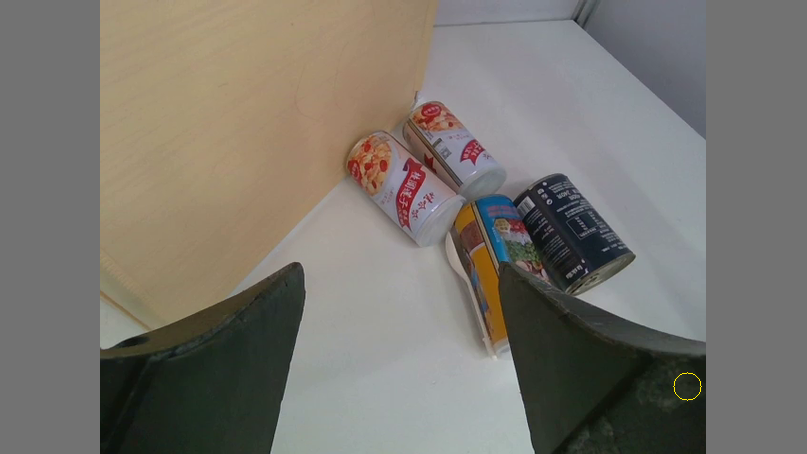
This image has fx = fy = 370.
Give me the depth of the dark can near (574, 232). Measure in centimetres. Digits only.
34.5
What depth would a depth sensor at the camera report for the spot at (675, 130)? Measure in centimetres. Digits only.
58.3
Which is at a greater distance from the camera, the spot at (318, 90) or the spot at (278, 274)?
spot at (318, 90)
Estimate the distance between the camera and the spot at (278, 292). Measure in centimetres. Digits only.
11.9
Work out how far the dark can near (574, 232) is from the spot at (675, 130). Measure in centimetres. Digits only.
39.5
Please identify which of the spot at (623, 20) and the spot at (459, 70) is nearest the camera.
spot at (459, 70)
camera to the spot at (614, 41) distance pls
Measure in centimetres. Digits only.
73.9
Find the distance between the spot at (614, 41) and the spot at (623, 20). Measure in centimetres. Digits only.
3.8
